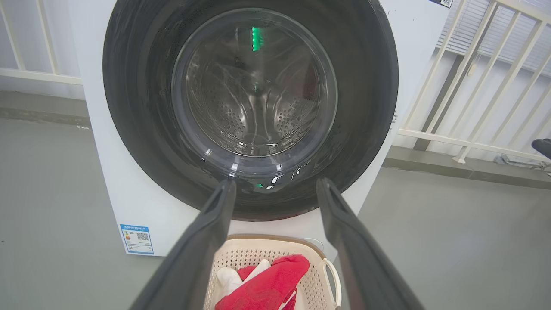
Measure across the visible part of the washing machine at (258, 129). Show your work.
Actual span ≈ 59.5 cm
Edge pixels: (92, 129), (397, 129)
Span in the image = 397 - 92 = 305 px
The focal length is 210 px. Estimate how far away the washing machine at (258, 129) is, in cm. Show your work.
Depth = focal length · actual span / span in the image = 210 · 59.5 / 305 = 41.0 cm
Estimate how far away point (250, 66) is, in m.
0.393
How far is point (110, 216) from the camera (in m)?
0.661
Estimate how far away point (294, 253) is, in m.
0.540
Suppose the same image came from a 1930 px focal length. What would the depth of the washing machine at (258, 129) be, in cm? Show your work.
Depth = focal length · actual span / span in the image = 1930 · 59.5 / 305 = 376.5 cm
